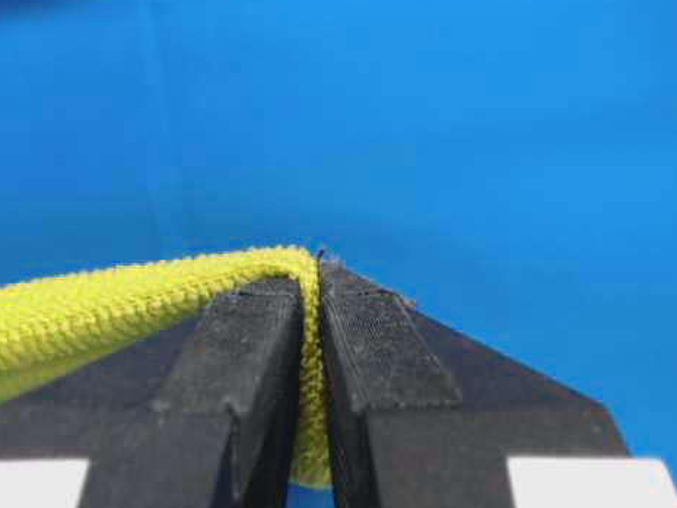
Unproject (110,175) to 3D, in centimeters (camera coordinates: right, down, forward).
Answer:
(-8.6, -2.9, 34.5)

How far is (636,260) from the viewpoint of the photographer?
321mm

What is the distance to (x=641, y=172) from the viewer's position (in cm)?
33.8

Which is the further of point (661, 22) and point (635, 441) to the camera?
point (661, 22)

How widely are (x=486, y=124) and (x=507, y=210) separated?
38 millimetres

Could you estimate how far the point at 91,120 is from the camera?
35.9 cm

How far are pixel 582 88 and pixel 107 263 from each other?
0.190m

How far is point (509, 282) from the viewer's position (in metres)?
0.318

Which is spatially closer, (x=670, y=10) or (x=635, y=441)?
(x=635, y=441)

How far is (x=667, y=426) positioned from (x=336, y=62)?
0.183m

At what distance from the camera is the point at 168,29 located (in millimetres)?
380

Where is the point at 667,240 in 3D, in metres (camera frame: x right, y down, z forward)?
(0.114, -0.005, 0.324)

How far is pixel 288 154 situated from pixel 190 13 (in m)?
0.084

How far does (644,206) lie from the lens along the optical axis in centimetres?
33.2

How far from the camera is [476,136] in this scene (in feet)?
1.143

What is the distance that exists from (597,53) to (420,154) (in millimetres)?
84

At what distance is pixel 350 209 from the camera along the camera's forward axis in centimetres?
33.4

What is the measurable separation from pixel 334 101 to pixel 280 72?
0.086 ft

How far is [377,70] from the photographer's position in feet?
1.199

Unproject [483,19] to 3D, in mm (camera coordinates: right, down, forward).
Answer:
(59, -95, 377)

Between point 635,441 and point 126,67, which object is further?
point 126,67
